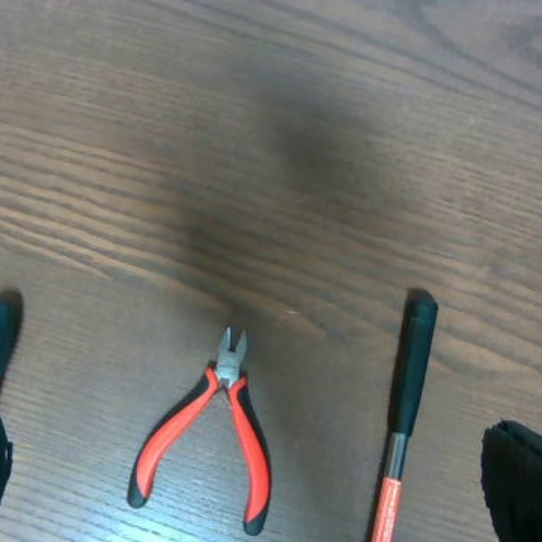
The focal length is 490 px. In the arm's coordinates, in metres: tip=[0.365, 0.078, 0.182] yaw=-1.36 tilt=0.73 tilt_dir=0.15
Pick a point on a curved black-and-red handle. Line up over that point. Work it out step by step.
Curved black-and-red handle: pixel (178, 419)
Spot straight below the gripper: (224, 421)
Offset right in the image ≈ -0.025 m
Offset up in the image ≈ 0.000 m
Image right, in the arm's axes = (cos(yaw), sin(yaw)) = (cos(-1.36), sin(-1.36)) = (0.209, -0.978)
Image up, in the arm's axes = (-sin(yaw), cos(yaw)) = (0.978, 0.209)
Move = offset right × image right + offset up × image up = -0.025 × (0.209, -0.978) + 0.000 × (0.978, 0.209) = (-0.005, 0.024) m
New position = tip + move = (0.365, 0.078) + (-0.005, 0.024) = (0.360, 0.102) m
Distance to move = √((-0.005)² + 0.024²) = 0.025 m
Already lined up (within 0.02 m)? 0.025 ≥ 0.02, so no
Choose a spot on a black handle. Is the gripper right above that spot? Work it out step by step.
Black handle: pixel (422, 307)
Spot straight below the gripper: (224, 421)
Offset right in the image ≈ 0.116 m
Offset up in the image ≈ 0.066 m
Image right, in the arm's axes = (cos(yaw), sin(yaw)) = (cos(-1.36), sin(-1.36)) = (0.209, -0.978)
Image up, in the arm's axes = (-sin(yaw), cos(yaw)) = (0.978, 0.209)
Move = offset right × image right + offset up × image up = 0.116 × (0.209, -0.978) + 0.066 × (0.978, 0.209) = (0.089, -0.100) m
New position = tip + move = (0.365, 0.078) + (0.089, -0.100) = (0.454, -0.022) m
Distance to move = √(0.089² + (-0.100)²) = 0.134 m
Lined up (within 0.02 m)? 0.134 ≥ 0.02, so no
